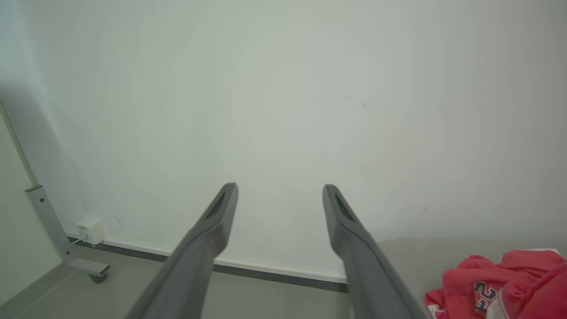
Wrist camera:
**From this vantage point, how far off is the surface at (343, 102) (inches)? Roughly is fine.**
19 in.

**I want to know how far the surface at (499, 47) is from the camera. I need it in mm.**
382 mm.

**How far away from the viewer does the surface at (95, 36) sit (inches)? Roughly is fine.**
22 in.

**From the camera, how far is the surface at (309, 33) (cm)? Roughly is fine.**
46 cm.

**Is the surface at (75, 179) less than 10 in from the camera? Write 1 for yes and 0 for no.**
0

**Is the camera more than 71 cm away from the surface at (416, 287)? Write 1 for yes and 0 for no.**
0

